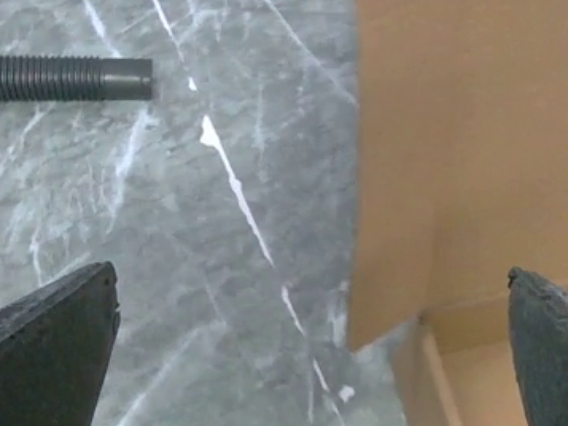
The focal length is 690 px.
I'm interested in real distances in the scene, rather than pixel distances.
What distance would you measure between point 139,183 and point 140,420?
0.125 metres

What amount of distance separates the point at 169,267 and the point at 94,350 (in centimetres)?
21.8

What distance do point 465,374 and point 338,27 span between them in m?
0.237

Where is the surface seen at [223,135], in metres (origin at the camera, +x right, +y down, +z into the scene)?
(-0.034, -0.044, 0.399)

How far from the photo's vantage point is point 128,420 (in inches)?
12.57

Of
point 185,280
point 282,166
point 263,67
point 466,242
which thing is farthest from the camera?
point 263,67

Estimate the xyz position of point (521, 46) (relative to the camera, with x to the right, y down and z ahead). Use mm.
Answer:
(84, -59, 235)

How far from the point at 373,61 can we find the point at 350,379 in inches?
7.27

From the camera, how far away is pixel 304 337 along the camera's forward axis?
348 millimetres

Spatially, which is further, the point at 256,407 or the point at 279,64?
the point at 279,64

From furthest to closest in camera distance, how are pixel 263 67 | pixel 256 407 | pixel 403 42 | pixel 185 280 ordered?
pixel 263 67, pixel 185 280, pixel 256 407, pixel 403 42

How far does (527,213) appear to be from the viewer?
283mm

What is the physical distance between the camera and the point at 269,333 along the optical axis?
347 millimetres

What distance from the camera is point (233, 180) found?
0.386m

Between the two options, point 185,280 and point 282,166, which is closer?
point 185,280

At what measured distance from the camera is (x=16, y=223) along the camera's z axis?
1.172 feet

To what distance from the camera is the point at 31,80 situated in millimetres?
377

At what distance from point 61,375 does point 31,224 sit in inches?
9.92

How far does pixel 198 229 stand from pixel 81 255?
59mm

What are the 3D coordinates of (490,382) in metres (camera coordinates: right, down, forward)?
(0.107, 0.088, 0.349)

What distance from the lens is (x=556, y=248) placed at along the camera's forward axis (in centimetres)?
30.0

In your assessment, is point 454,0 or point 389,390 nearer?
point 454,0

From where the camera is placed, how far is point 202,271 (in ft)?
1.174
